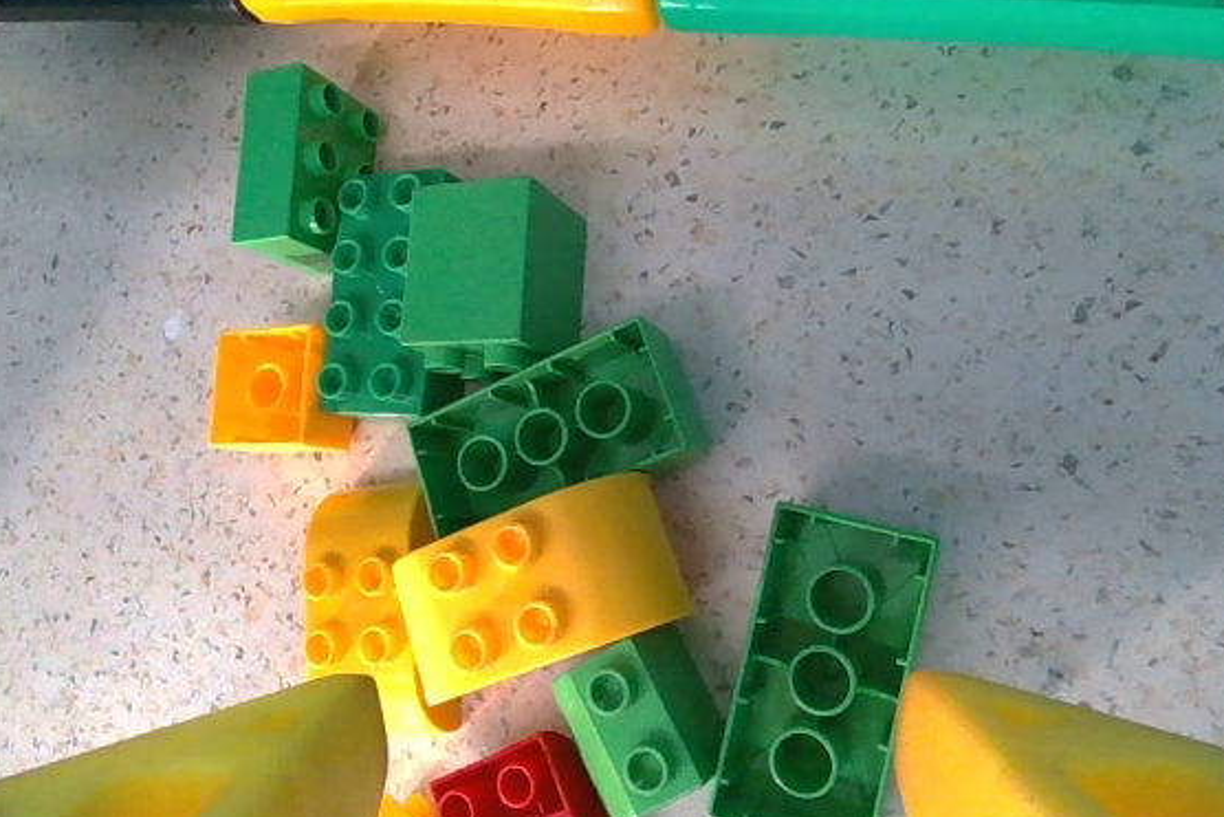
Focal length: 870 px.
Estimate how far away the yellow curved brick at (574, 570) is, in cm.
18.3
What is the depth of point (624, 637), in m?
0.17
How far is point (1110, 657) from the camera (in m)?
0.17
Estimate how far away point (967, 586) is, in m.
0.18
